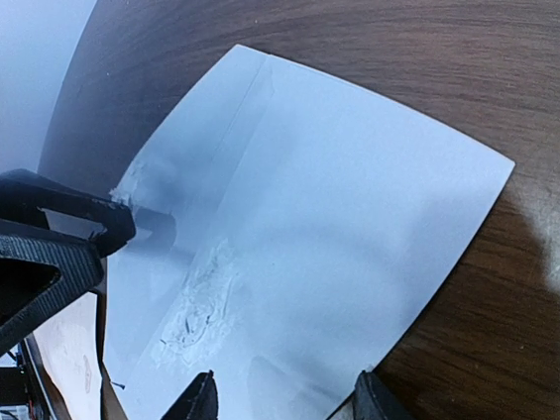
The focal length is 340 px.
(1) From the point at (519, 281), how far is the point at (0, 180) in cm?
Solution: 21.0
(2) From the point at (400, 125), how far is the point at (548, 194) in cm?
Solution: 5.0
(3) From the point at (469, 58), how far is the point at (248, 4) in cm?
Solution: 12.7
(4) How far off is the point at (519, 281) from whoever took this picture in cm?
Solution: 7.2
(5) Need depth of the point at (400, 125) from the camera. [cm]
Solution: 10.0
(6) Report the depth value at the point at (0, 180). [cm]
Solution: 12.5
